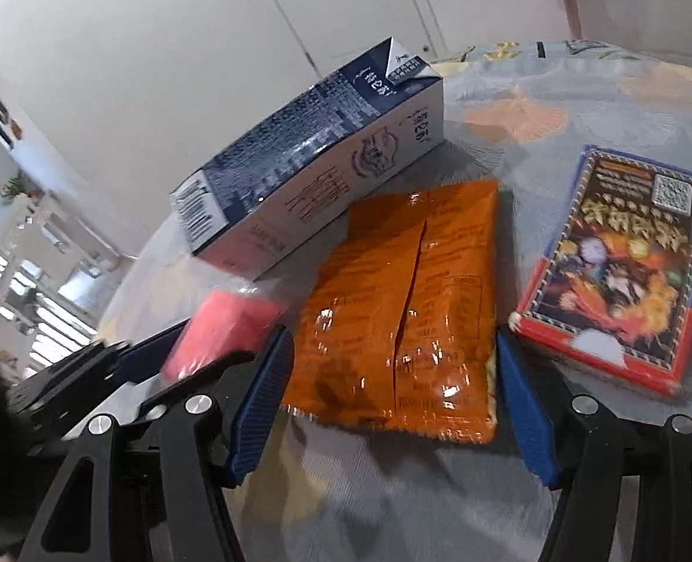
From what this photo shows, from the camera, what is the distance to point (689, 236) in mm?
81

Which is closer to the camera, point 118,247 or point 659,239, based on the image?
point 659,239

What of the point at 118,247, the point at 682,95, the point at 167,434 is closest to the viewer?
the point at 167,434

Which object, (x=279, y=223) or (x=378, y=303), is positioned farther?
(x=279, y=223)

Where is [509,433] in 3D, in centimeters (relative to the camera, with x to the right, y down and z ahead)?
(5.1, 5.1, 10.3)

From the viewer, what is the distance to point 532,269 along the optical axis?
126 mm

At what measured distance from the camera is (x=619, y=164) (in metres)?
0.107

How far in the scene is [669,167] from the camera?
95 mm

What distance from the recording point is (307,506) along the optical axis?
120mm

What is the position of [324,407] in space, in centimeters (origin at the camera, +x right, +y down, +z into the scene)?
(-0.8, 4.5, 12.5)

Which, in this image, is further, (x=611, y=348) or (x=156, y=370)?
(x=156, y=370)

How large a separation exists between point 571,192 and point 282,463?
6.07 inches

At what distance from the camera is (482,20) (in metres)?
1.265

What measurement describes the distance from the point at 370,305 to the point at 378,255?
0.025 meters

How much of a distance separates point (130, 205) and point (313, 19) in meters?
1.399

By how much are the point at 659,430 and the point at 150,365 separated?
204 millimetres

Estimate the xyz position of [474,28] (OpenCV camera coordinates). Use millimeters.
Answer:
(569, -1180, 1323)

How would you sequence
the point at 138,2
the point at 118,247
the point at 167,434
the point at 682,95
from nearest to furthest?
1. the point at 167,434
2. the point at 682,95
3. the point at 138,2
4. the point at 118,247

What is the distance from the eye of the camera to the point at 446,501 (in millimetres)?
101

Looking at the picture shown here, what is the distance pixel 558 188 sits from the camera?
136 millimetres

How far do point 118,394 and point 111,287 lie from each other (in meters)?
2.251

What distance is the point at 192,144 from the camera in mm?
1589

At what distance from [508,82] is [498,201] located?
98 millimetres
